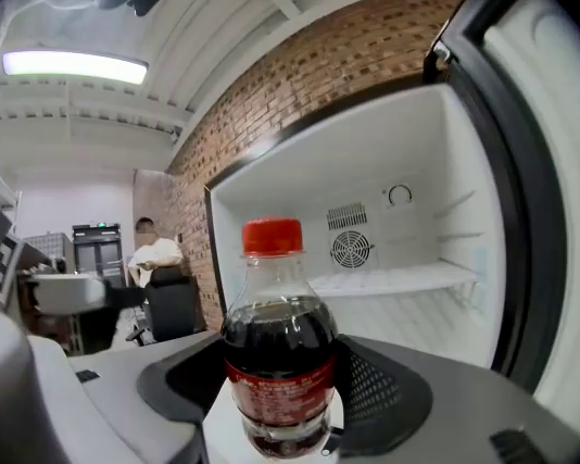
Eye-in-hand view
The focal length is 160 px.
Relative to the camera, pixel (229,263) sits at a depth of eleven inches.
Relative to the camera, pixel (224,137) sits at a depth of forty-five inches.
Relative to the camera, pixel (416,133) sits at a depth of seven inches.
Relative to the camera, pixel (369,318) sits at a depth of thirteen inches.
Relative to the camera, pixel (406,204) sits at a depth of twelve inches.
